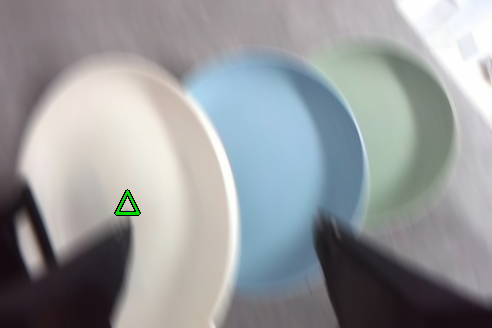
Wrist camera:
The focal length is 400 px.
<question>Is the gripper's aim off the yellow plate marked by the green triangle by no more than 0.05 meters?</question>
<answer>no</answer>
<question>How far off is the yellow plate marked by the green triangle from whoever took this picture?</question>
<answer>0.289 meters</answer>
